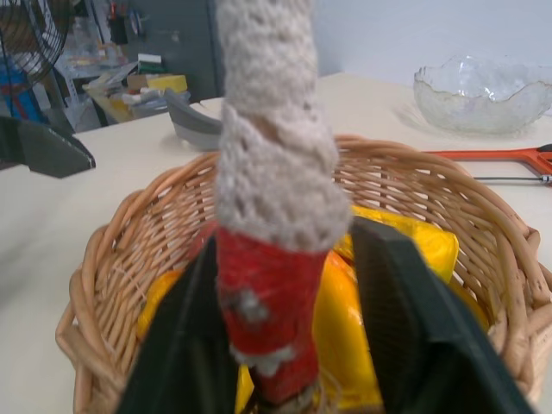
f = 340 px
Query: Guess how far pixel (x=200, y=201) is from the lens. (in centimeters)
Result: 22.9 cm
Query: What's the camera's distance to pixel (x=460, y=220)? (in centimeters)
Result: 18.4 cm
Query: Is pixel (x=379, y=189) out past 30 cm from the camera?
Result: No
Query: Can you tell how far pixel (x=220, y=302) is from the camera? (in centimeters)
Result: 6.0 cm
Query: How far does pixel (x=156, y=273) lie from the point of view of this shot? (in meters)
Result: 0.201 m
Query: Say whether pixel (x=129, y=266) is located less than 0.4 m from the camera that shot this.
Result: Yes
